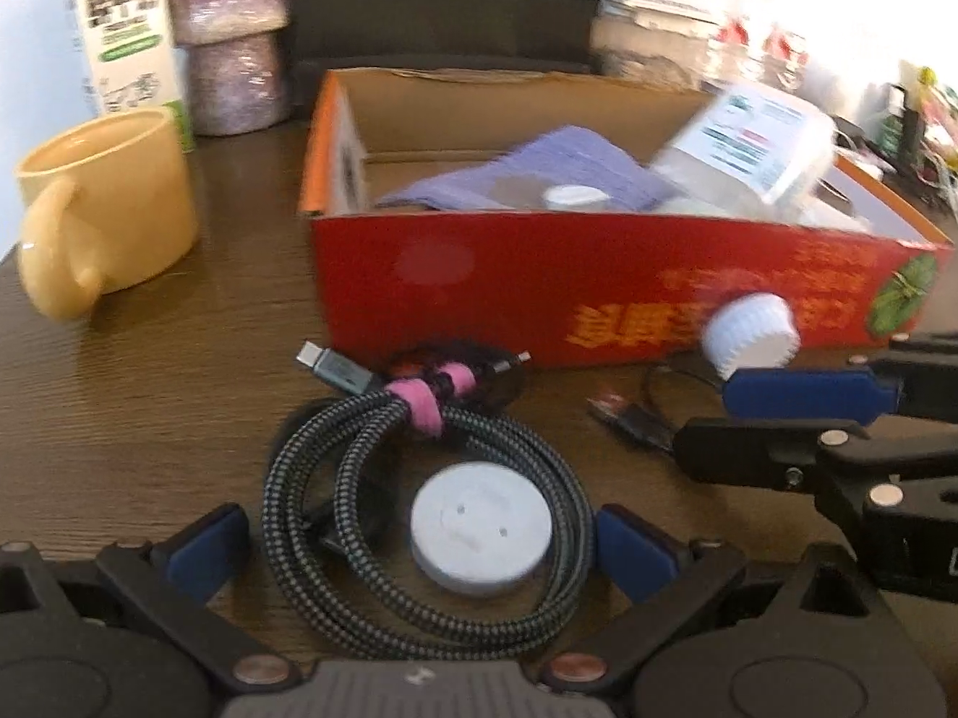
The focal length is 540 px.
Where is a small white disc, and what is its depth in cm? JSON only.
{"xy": [480, 521], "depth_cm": 14.8}
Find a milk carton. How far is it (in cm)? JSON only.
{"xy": [118, 6], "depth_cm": 29.2}
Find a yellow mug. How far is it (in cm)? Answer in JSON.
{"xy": [110, 215], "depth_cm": 22.4}
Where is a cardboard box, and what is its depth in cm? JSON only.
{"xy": [560, 287], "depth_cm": 17.5}
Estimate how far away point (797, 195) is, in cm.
19.6
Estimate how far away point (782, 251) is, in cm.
17.0
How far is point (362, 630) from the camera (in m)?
0.113
